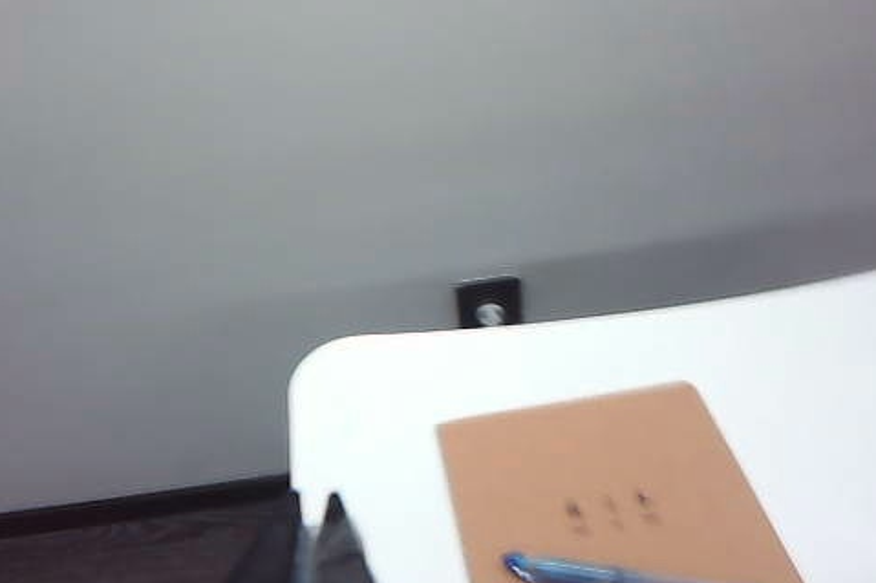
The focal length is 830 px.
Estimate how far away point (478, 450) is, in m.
0.55
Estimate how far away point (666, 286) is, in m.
1.10
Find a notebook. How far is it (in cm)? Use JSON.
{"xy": [628, 477], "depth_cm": 52.1}
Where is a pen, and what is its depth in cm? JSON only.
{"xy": [584, 578], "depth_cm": 46.6}
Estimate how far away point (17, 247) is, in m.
0.97
